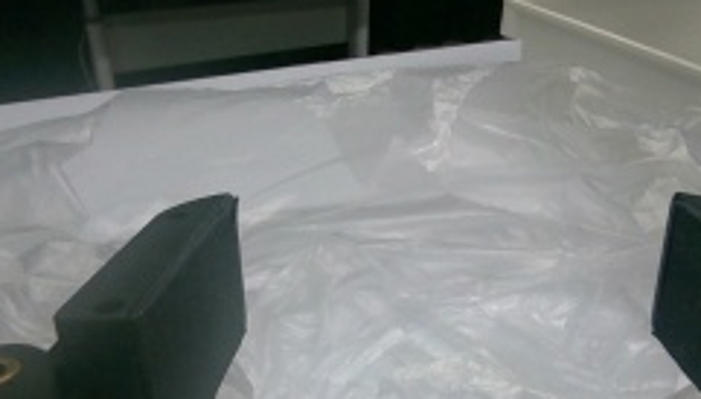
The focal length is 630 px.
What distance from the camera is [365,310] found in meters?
0.264

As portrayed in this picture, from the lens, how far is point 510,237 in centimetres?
30.4

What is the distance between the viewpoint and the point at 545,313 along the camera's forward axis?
0.263 metres

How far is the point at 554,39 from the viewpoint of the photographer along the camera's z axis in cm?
39.1

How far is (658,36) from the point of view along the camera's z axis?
0.512 m

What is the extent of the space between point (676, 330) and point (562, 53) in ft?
1.032

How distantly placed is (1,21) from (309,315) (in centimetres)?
169.5

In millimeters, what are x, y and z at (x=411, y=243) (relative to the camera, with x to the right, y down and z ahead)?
(30, 21, 304)

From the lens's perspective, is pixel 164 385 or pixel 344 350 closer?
pixel 164 385

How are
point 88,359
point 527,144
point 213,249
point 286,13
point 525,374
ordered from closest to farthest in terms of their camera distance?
point 88,359 → point 213,249 → point 525,374 → point 527,144 → point 286,13

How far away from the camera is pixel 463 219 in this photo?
1.035 ft

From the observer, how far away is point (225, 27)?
6.177 feet

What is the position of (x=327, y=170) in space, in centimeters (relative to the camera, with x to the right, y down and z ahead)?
(-0.9, -1.2, 26.4)

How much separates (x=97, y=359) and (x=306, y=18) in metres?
1.966

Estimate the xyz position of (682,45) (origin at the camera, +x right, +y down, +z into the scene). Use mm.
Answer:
(287, -134, 532)

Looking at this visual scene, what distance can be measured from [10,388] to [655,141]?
258mm

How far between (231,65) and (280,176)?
6.035 feet

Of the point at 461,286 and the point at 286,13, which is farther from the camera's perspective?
the point at 286,13

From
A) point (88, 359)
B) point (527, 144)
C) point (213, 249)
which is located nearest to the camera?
point (88, 359)

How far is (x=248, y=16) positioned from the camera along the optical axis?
1.888m

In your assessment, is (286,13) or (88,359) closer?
(88,359)

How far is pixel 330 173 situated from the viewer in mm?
266

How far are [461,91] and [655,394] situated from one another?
5.79 inches
